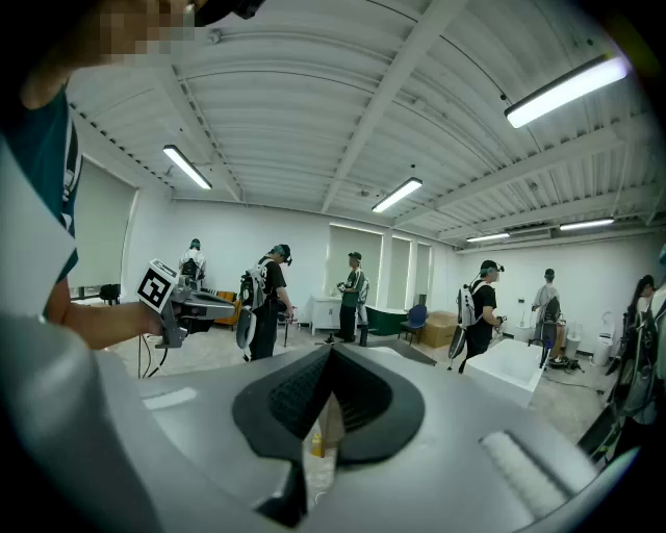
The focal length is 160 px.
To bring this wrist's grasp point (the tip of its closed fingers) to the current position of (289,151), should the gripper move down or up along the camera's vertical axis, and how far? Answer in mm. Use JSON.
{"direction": "up", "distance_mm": 1689}

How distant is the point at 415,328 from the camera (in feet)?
9.75

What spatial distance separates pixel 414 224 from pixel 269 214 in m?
3.96

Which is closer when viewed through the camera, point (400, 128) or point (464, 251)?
point (400, 128)

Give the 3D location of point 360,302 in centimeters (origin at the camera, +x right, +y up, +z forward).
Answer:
(52.0, -63.9, 282.4)

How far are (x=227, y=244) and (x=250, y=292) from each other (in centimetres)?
240.3

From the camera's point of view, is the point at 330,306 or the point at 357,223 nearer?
the point at 330,306

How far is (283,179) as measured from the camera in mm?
2654

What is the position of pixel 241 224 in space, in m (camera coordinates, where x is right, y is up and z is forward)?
(-2.134, 1.025, 3.368)

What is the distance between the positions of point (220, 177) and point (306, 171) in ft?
5.01

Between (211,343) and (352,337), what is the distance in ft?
8.18

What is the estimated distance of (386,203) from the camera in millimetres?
2487

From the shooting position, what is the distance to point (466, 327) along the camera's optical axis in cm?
143.9

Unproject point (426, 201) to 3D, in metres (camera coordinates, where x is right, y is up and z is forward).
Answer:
(1.915, 1.351, 2.801)

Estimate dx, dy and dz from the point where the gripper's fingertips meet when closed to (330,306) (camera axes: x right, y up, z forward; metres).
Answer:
(-0.031, -0.785, 3.217)

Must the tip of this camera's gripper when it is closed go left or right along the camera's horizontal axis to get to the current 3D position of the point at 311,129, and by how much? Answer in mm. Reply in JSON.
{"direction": "left", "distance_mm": 232}

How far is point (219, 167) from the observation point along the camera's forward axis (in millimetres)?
1966

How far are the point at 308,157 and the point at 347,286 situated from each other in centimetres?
219.5

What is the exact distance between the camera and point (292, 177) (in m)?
2.57

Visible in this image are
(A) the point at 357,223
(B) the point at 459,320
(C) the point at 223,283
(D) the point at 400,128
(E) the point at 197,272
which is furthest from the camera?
(A) the point at 357,223

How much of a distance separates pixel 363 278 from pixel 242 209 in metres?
3.19

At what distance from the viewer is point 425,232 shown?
4.34 m

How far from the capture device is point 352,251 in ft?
13.52

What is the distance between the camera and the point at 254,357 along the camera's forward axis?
1.66 metres

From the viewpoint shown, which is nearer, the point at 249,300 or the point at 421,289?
the point at 249,300

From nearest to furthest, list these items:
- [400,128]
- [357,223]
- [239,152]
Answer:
[400,128] → [239,152] → [357,223]

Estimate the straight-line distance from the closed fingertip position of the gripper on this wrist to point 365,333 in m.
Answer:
1.28
